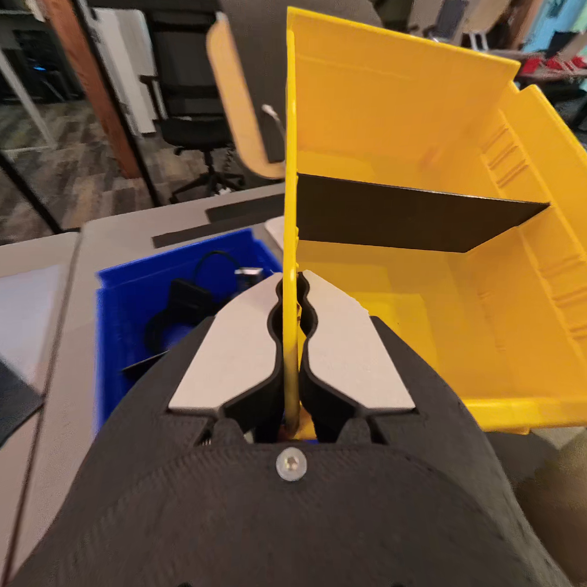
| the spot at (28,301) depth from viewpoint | 427 millimetres |
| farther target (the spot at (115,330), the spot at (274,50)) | The spot at (274,50) |
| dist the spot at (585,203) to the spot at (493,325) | 103 millimetres |
